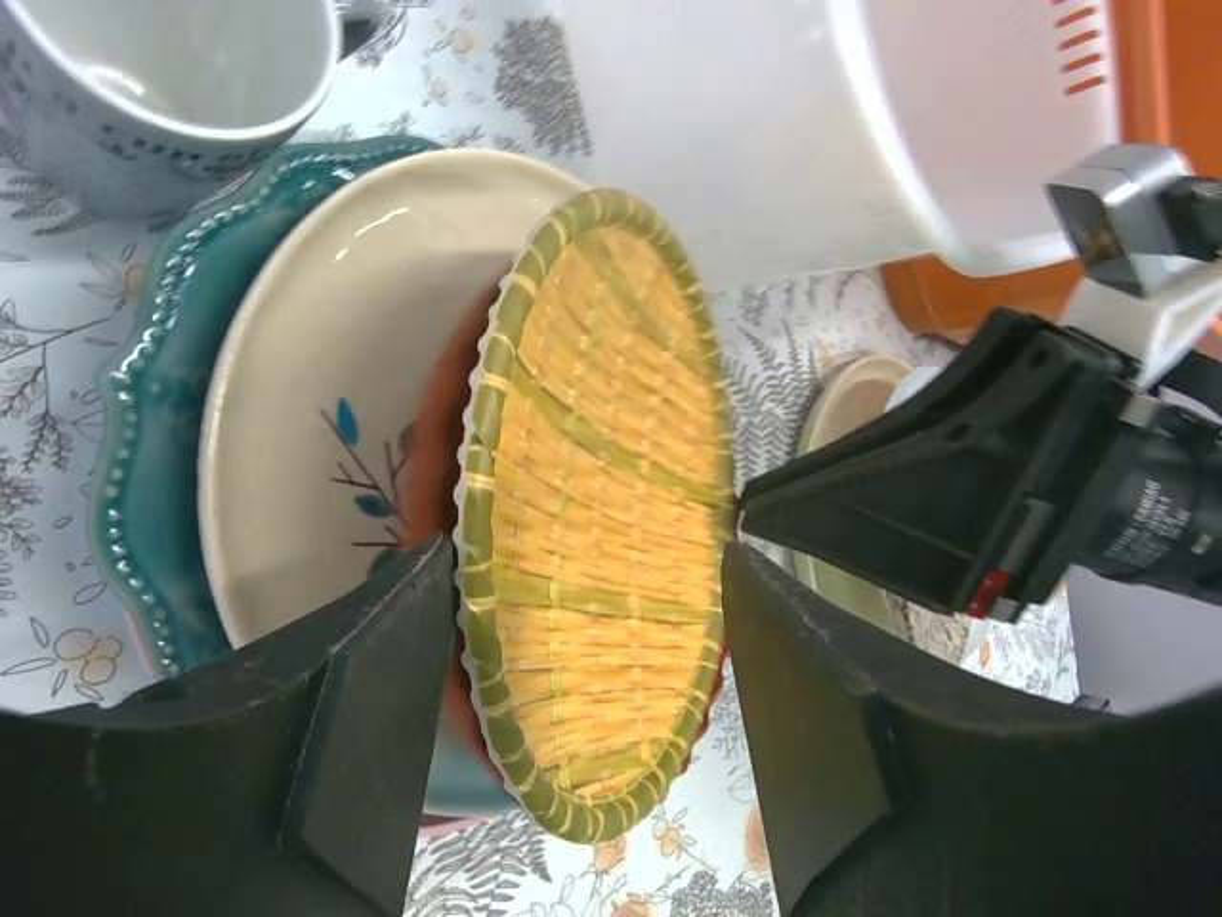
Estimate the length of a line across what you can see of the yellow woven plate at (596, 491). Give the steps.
True size ~ 17.6 cm
Opposite edges: (594, 191), (594, 841)
Size in pixels = 841 - 191 = 650 px
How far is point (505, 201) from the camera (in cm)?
23.4
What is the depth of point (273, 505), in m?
0.182
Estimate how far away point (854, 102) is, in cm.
22.0
